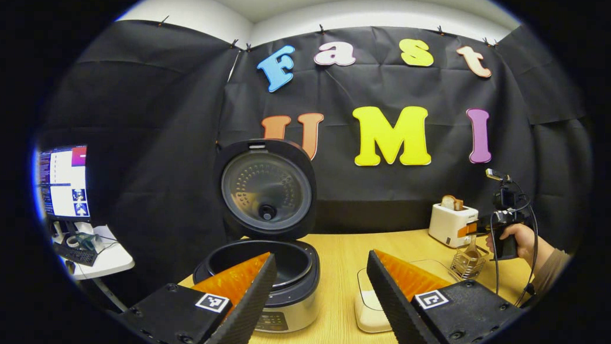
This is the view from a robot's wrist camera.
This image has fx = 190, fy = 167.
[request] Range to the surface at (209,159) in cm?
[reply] 90.4 centimetres
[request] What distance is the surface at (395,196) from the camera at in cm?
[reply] 73.1 centimetres
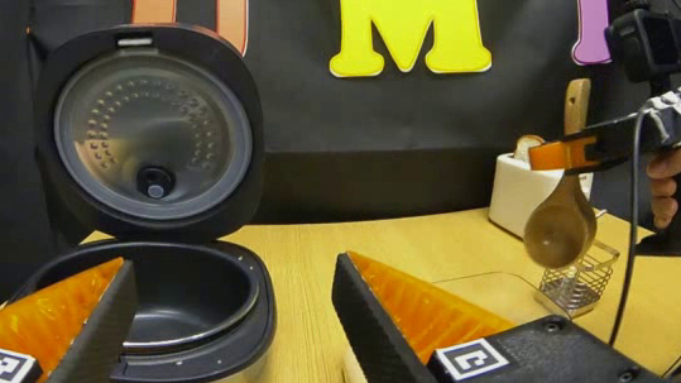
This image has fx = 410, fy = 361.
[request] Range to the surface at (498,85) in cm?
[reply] 77.9 centimetres
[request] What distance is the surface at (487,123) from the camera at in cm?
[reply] 81.3 centimetres
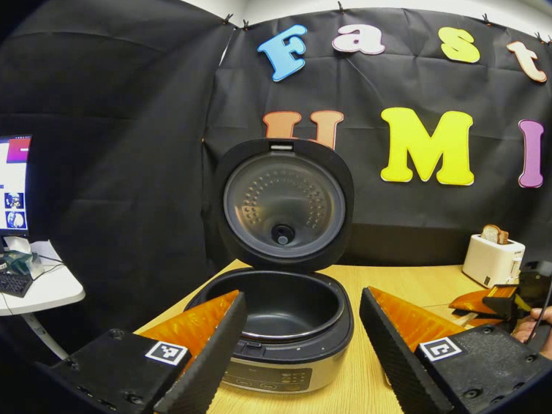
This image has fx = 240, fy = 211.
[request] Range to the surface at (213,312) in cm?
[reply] 11.7 centimetres
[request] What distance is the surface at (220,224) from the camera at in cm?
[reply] 37.2 centimetres
